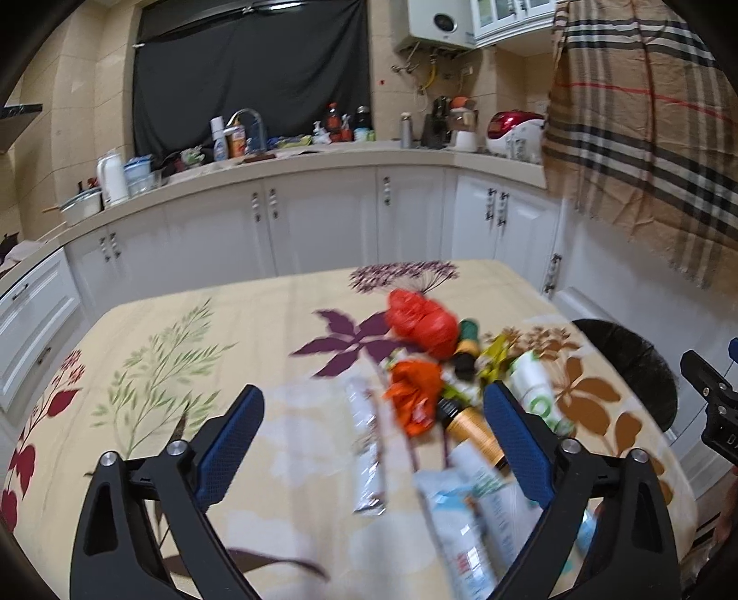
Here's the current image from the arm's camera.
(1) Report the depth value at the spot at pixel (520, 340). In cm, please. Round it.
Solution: 29
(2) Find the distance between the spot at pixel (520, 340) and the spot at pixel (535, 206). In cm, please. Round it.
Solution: 63
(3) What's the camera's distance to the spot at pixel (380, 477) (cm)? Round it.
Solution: 18
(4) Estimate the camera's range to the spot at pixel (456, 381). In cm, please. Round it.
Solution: 23
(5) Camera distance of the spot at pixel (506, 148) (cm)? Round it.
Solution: 90
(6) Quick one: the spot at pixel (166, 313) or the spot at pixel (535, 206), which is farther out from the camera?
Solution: spot at pixel (535, 206)
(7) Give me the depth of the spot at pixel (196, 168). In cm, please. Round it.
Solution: 125
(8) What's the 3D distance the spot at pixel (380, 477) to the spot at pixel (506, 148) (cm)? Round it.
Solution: 117
